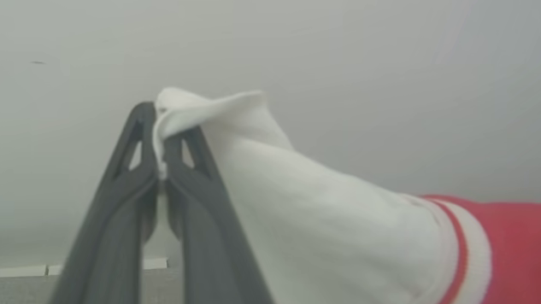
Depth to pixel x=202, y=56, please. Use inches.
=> 17.1 inches
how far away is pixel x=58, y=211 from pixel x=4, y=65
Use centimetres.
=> 22.4 centimetres
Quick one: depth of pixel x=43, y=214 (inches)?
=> 20.9 inches
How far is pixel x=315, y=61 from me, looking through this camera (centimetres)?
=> 47.0 centimetres
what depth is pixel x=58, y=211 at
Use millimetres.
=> 532 millimetres
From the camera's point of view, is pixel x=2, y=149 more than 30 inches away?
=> no
